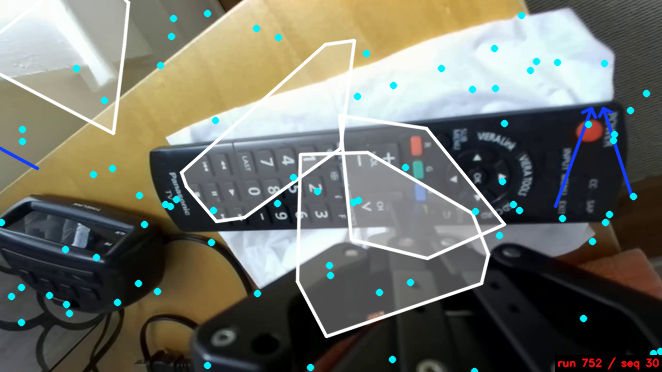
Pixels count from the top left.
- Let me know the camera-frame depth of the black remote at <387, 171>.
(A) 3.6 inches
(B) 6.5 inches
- (B)
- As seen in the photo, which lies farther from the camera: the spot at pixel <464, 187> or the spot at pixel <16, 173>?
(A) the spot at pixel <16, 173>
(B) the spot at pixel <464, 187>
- (A)
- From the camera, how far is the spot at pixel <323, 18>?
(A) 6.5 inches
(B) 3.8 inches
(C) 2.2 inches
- (A)
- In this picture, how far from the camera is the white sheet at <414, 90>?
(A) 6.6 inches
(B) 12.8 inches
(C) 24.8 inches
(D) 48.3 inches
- (A)
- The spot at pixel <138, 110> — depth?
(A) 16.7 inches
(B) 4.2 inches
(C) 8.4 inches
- (C)
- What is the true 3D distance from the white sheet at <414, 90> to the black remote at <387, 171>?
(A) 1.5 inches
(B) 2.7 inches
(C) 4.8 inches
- (A)
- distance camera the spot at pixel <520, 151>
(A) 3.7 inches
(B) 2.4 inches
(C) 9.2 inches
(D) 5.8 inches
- (D)
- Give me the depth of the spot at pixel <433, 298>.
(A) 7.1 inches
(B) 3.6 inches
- (B)
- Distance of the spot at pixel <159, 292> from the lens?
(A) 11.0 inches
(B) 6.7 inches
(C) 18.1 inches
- (A)
